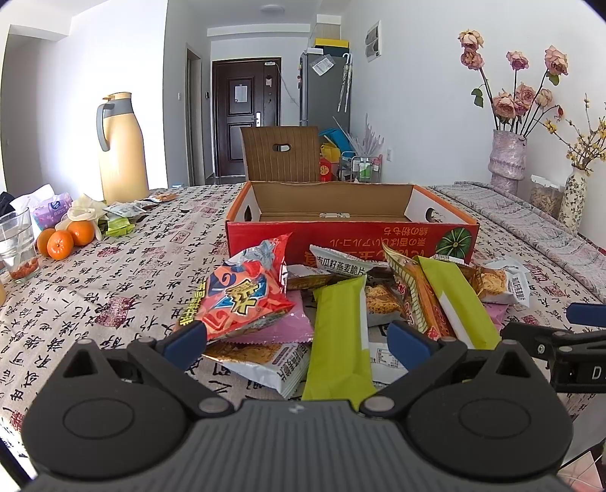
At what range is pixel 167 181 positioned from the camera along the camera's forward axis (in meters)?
2.64

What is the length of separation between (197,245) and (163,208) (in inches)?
10.10

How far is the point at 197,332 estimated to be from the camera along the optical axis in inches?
4.70

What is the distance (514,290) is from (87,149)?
347.0cm

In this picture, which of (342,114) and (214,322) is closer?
(214,322)

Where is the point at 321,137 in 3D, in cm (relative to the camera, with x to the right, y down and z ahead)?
(25.1, -126.0, 289.3)

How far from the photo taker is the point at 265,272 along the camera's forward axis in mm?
223

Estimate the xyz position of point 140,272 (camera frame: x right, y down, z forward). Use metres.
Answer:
(-0.210, 0.026, 0.335)

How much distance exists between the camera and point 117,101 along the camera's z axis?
1.788ft

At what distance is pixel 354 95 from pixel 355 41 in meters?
0.66

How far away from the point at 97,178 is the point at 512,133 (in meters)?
3.42

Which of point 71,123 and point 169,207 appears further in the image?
point 71,123

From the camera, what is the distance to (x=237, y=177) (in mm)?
4366

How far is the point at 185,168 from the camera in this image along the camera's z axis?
3208mm

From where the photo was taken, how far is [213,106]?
419.0 cm

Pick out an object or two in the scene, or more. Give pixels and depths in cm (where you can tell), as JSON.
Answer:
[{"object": "open red cardboard box", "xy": [349, 237], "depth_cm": 31.5}, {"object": "green bar packet", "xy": [341, 333], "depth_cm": 19.8}, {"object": "red puffed bag", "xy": [246, 295], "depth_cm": 19.0}, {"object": "glass", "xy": [17, 246]}, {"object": "yellow thermos jug", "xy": [121, 151], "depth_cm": 58.9}]

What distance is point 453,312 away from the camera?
0.700 feet

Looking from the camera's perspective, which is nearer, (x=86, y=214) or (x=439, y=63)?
(x=86, y=214)
